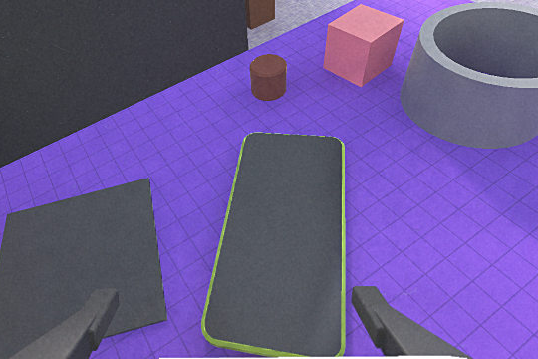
**Question:** Determine if the end effector, advanced 3in along its pointing direction, would still be short of the tile at (74, 264). Return a boolean.
**Answer:** false

**Question:** Determine if the end effector, advanced 2in along its pointing direction, would still be short of the roll of tape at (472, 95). Return a boolean.
**Answer:** true

**Question:** Determine if the end effector, advanced 0.8in along its pointing direction, would still be short of the phone. Return a boolean.
**Answer:** true

**Question:** Determine if the end effector, advanced 8in along its pointing direction, would still be short of the cylinder. Return a boolean.
**Answer:** false

**Question:** Determine if the end effector, advanced 3in along its pointing direction, would still be short of the cube at (362, 44). Return a boolean.
**Answer:** true

**Question:** Determine if the end effector, advanced 0.84in along its pointing direction, would still be short of pixel (273, 220). Return a boolean.
**Answer:** true

**Question:** What 3D move, in the hand's own frame, puts the fingertips on pixel (294, 69) in inches? Answer in a sentence.
**Answer:** Move 2.1in to the right, 4.1in up and 6.8in forward.

**Question:** Does the tile at (74, 264) lie left or right of the jaws? Tell me briefly.
**Answer:** From what I can see, left.

